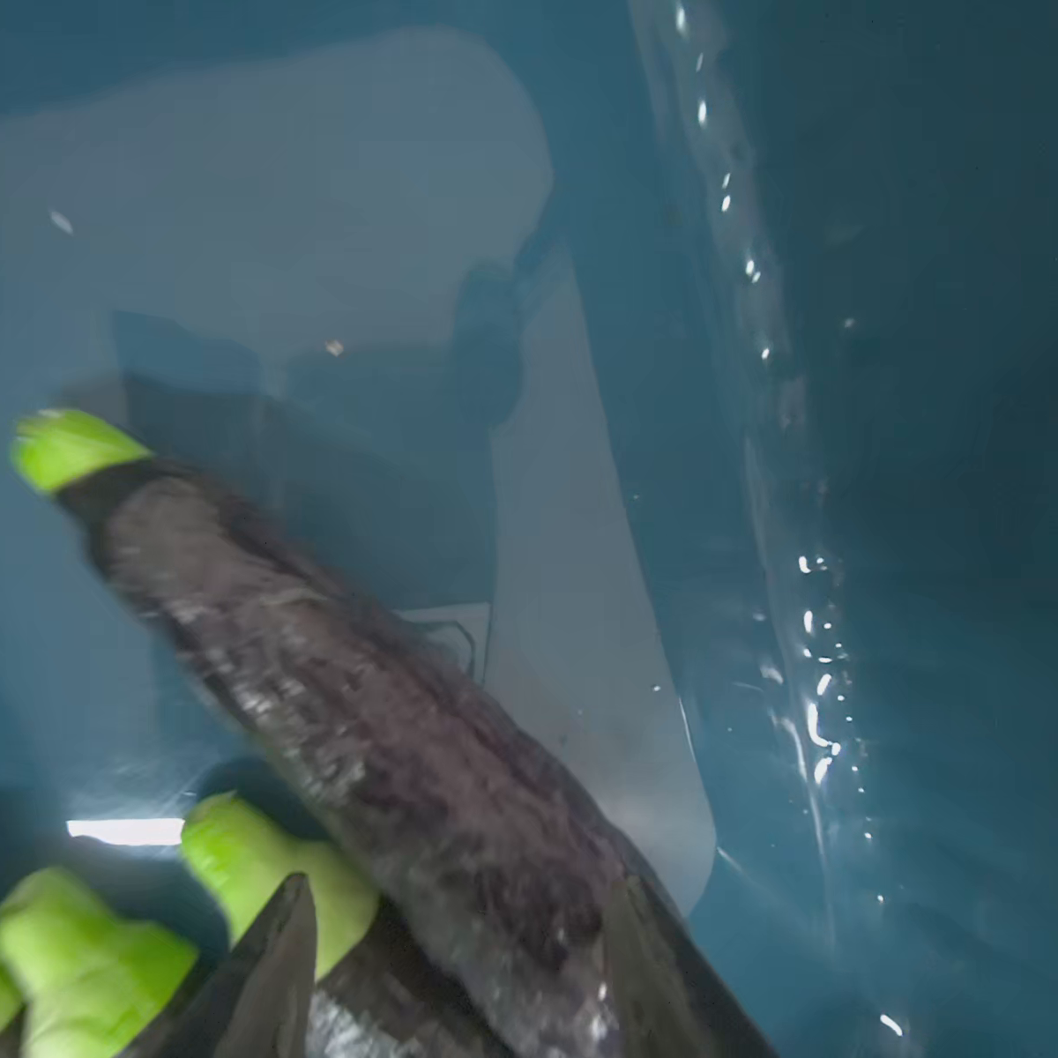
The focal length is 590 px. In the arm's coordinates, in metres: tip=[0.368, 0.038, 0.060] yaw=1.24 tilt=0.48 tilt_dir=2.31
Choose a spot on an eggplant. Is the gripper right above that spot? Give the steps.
Eggplant: pixel (476, 831)
Going straight down, the gripper lands at: (458, 889)
Offset right in the picture ≈ 0.004 m
Offset up in the picture ≈ 0.008 m
Picture right, in the arm's axes = (cos(yaw), sin(yaw)) = (cos(1.24), sin(1.24)) = (0.325, 0.946)
Picture up, in the arm's axes = (-sin(yaw), cos(yaw)) = (-0.946, 0.325)
Move = offset right * picture right + offset up * picture up = 0.004 * (0.325, 0.946) + 0.008 * (-0.946, 0.325) = (-0.006, 0.006) m
Goal = tip + move = (0.368, 0.038) + (-0.006, 0.006) = (0.362, 0.044) m
Length of the move = sqrt((-0.006)^2 + 0.006^2) = 0.008 m
Lined up (within 0.02 m)? 0.008 < 0.02, so yes
